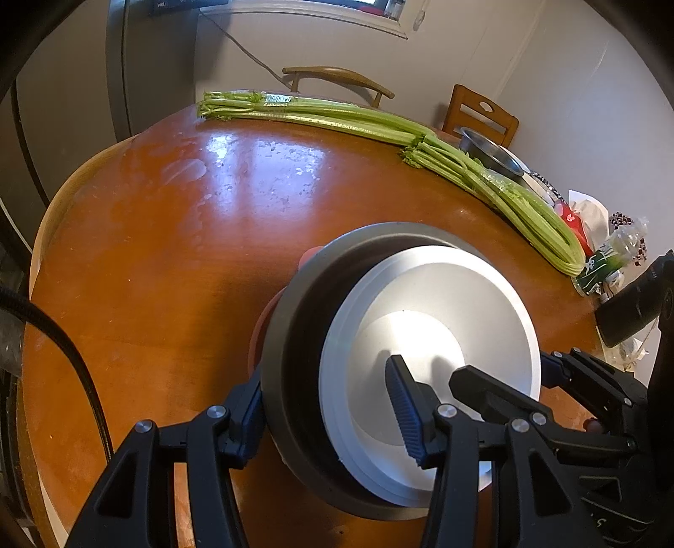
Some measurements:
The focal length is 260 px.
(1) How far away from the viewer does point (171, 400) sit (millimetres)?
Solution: 137 millimetres
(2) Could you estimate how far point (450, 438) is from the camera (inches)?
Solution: 2.5 inches
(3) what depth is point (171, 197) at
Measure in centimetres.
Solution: 22.1 centimetres
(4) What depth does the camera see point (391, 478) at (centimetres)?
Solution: 7.4 centimetres
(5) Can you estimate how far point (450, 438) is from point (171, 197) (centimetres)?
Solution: 30.0 centimetres
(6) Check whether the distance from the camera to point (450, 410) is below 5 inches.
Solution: Yes
